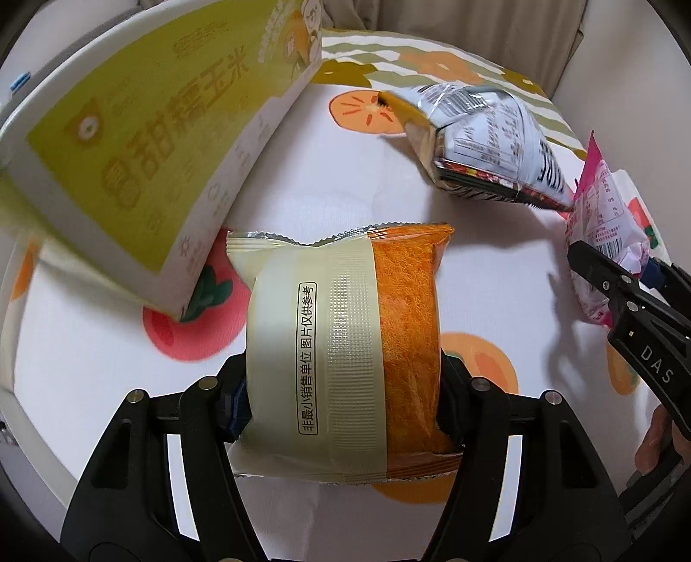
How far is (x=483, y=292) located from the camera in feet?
0.441

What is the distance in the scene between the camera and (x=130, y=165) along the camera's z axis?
2.65 inches

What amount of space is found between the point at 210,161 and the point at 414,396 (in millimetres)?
134

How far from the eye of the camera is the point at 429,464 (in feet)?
0.194

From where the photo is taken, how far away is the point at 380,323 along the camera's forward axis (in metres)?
0.067

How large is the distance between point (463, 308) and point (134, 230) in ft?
0.515

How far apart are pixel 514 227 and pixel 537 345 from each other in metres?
0.081

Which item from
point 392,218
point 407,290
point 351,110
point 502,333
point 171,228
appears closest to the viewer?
point 407,290

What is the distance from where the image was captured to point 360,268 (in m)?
0.074

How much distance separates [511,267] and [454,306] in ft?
0.166

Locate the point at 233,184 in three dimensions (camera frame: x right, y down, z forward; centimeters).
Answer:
(-6.6, -4.9, 14.4)

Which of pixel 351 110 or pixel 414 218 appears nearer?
pixel 414 218

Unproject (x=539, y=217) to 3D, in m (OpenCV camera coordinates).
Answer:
(0.149, -0.037, 0.161)

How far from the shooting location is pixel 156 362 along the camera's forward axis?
111 mm

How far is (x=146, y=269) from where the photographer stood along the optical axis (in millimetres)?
89

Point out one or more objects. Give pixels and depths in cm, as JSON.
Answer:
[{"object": "large yellow-green cardboard box", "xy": [147, 130], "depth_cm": 6.9}]

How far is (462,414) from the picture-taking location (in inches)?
2.38

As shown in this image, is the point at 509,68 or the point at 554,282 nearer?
the point at 554,282
